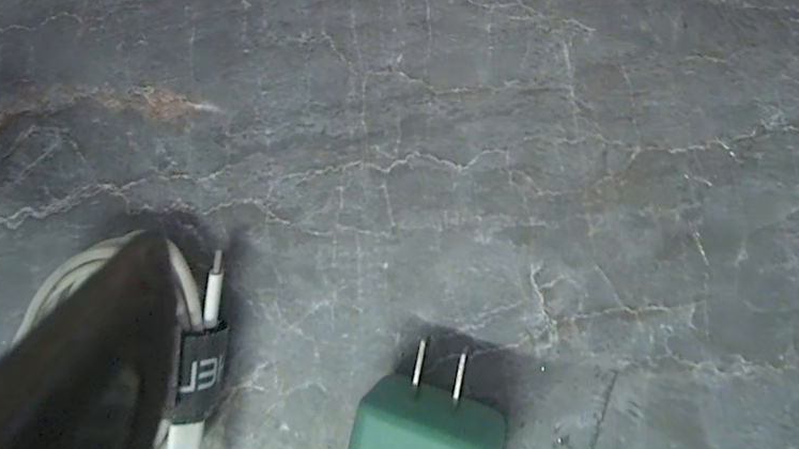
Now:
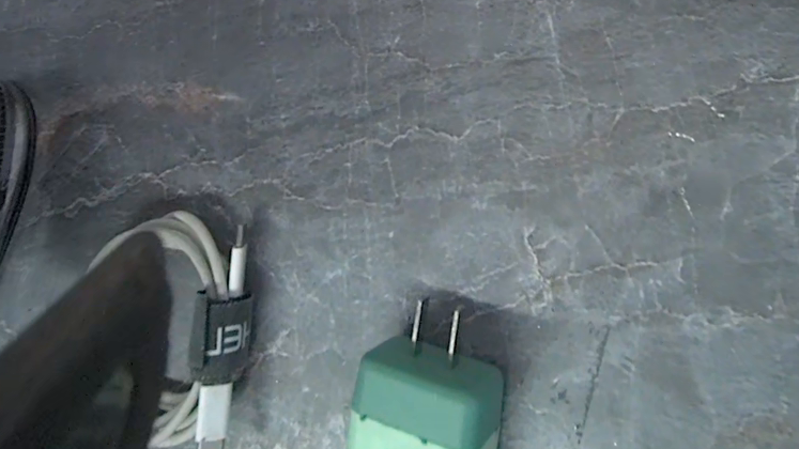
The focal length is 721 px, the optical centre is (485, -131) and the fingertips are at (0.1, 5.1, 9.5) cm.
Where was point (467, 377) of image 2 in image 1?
[473, 424]
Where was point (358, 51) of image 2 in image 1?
[356, 68]
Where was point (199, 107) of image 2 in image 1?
[171, 115]
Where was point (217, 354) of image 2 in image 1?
[189, 391]
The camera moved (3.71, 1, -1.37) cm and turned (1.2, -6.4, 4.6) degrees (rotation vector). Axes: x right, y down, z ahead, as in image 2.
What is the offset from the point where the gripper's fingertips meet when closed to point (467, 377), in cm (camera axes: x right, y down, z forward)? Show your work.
In image 1: (473, 424)
Lens distortion: small
Without the rotation = (473, 424) rotated by (-1.2, 6.4, -4.6) degrees = (601, 449)
Parallax in x = 601 - 467 = 134 px
Pixels from centre = 601 - 485 = 116 px
Depth = (focal length × move right - pixels from centre × move ahead) / parallax = (721 × 3.71 - 116 × (-1.37)) / 134 = (2674.91 - (-158.92)) / 134 = 2833.83 / 134 = 21.1 cm
Right of the camera ≈ -0.5 cm
Down from the camera ≈ 13.9 cm
From the fingertips = (right, down, depth) - fingertips = (-0.5, 13.9, 21.1) - (0.1, 5.1, 9.5) = (-0.6, 8.8, 11.6) cm
Would closing now pinch that exact spot? no
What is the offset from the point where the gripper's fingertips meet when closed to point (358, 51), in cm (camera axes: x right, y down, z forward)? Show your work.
In image 1: (356, 68)
Lens distortion: small
Without the rotation = (356, 68) rotated by (-1.2, 6.4, -4.6) degrees = (454, 88)
Parallax in x = 454 - 358 = 96 px
Pixels from centre = 454 - 485 = -31 px
Depth = (focal length × move right - pixels from centre × move ahead) / parallax = (721 × 3.71 - (-31) × (-1.37)) / 96 = (2674.91 - 42.47) / 96 = 2632.44 / 96 = 27.4 cm
Right of the camera ≈ -4.8 cm
Down from the camera ≈ 6.5 cm
From the fingertips = (right, down, depth) - fingertips = (-4.8, 6.5, 27.4) - (0.1, 5.1, 9.5) = (-4.9, 1.4, 17.9) cm
Would closing now pinch that exact spot? no
